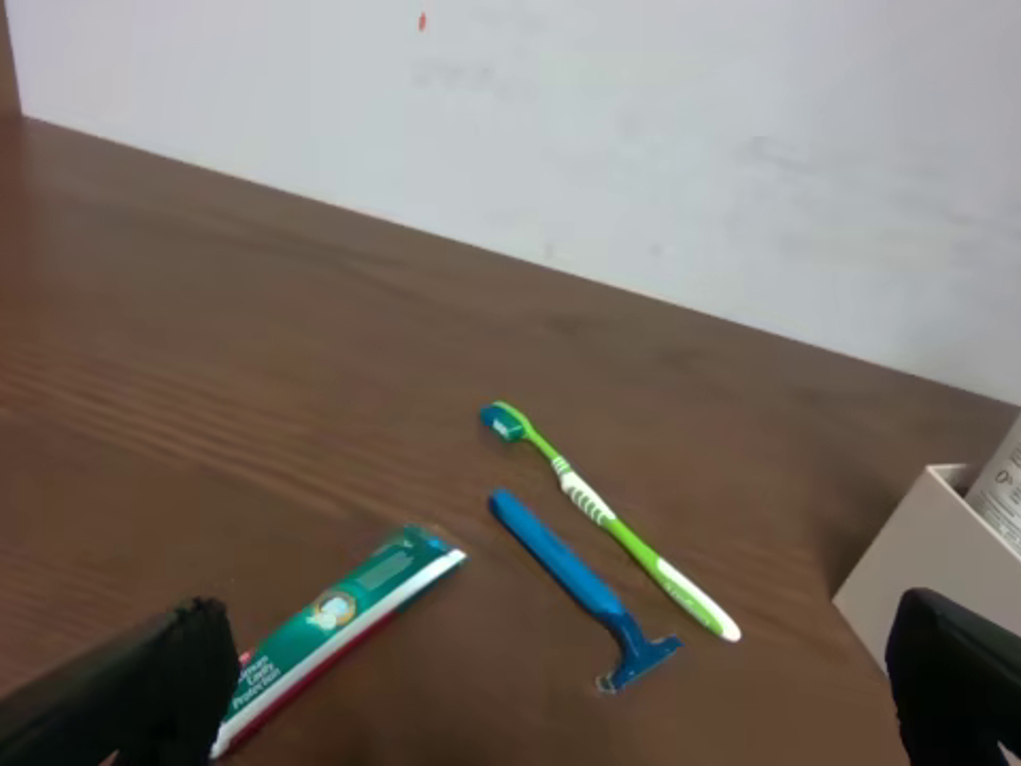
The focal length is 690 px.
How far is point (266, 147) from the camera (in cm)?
60.1
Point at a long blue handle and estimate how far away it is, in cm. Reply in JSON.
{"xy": [590, 592], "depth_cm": 29.9}
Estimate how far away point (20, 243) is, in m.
0.448
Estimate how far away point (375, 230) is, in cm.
59.6
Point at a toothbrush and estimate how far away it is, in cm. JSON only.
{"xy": [500, 415], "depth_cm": 40.0}
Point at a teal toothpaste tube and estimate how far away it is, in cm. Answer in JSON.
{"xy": [415, 560], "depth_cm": 29.5}
